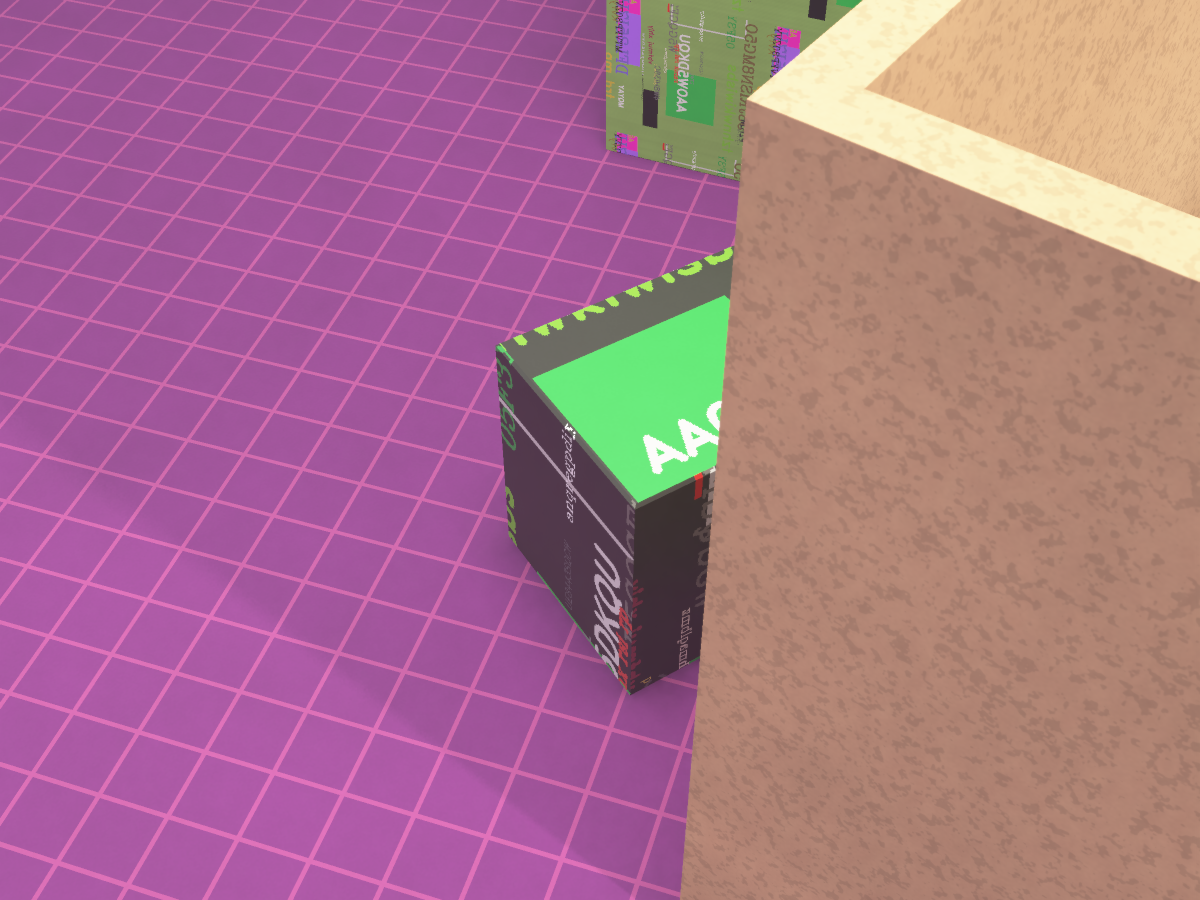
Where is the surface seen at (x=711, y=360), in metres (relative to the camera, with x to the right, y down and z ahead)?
(0.027, -0.021, 0.357)

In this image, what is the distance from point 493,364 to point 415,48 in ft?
0.599

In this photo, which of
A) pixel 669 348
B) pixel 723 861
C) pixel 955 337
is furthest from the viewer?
pixel 669 348

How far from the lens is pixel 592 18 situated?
599 mm

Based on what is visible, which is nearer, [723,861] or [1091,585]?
[1091,585]

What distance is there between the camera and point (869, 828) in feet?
0.849

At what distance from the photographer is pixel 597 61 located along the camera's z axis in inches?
22.73

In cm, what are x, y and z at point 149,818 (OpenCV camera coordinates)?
(-10.7, 8.8, 35.6)

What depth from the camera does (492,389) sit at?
45.5 cm

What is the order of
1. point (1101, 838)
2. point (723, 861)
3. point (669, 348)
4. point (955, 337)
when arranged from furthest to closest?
point (669, 348) > point (723, 861) > point (1101, 838) > point (955, 337)

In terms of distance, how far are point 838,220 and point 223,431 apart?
0.985 feet

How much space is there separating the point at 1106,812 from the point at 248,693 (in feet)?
0.760

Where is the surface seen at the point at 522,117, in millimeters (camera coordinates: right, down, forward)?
(-29, -123, 552)

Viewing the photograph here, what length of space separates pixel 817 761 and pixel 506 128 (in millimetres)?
346

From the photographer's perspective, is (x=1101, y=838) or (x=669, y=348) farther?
(x=669, y=348)

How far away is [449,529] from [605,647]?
0.063 m

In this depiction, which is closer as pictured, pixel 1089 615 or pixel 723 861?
pixel 1089 615

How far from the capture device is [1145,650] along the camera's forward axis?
0.626ft

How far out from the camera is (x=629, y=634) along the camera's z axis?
1.184ft

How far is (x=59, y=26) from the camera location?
59.5 centimetres

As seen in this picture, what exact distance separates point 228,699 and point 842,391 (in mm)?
233

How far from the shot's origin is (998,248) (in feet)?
0.546

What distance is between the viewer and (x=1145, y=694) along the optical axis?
0.642 feet
